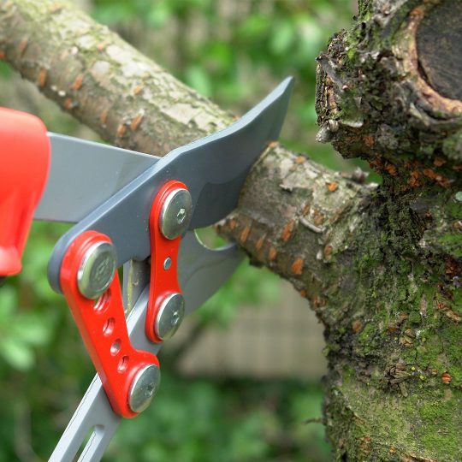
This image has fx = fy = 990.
[INFO] viewer distance to the steel blade at x=192, y=168: 435 millimeters
[INFO] estimated depth of the silver bolt head at x=97, y=269: 384 millimeters
[INFO] measured depth of point x=151, y=364: 433 millimeters
[INFO] point x=114, y=294 depth estimate: 402 millimeters
